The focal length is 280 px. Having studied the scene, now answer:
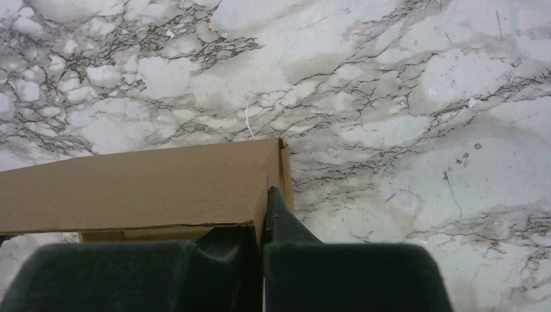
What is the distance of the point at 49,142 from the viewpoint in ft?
0.993

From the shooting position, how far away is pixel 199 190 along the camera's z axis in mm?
122

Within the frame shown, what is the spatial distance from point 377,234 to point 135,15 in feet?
1.023

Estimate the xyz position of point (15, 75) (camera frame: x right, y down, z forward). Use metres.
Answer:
(-0.282, -0.088, 0.301)

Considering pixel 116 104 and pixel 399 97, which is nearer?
pixel 399 97

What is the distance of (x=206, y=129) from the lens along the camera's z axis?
0.899ft

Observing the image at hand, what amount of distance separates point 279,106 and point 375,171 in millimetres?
105

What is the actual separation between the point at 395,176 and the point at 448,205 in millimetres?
52

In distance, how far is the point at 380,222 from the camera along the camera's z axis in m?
0.255

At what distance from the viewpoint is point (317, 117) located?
0.839 ft

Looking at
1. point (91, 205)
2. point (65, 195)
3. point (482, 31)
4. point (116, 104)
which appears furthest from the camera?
point (116, 104)

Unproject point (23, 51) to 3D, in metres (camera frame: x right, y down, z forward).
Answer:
(-0.271, -0.114, 0.297)

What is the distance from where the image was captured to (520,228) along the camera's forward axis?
23.8cm

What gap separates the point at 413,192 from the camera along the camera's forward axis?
24.9 centimetres

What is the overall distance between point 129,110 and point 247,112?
0.124 meters

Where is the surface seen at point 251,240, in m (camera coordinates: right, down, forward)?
(-0.008, 0.024, 0.083)

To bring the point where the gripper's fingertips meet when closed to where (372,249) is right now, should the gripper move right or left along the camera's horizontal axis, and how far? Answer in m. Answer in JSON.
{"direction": "right", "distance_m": 0.016}

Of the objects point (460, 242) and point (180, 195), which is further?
point (460, 242)

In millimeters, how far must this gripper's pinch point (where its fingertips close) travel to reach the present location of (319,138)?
122

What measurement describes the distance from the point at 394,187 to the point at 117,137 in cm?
27.5

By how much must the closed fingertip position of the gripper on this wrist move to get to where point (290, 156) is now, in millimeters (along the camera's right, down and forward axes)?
(18, -20, 114)

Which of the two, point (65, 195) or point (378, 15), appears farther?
point (378, 15)

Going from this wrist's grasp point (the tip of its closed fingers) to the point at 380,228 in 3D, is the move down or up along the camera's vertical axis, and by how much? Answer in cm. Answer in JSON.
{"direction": "down", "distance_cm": 4.6}

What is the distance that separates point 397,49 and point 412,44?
0.012 metres

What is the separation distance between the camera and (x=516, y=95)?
229 mm

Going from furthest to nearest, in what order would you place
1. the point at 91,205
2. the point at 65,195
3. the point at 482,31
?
the point at 482,31
the point at 65,195
the point at 91,205

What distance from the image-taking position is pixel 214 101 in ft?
0.884
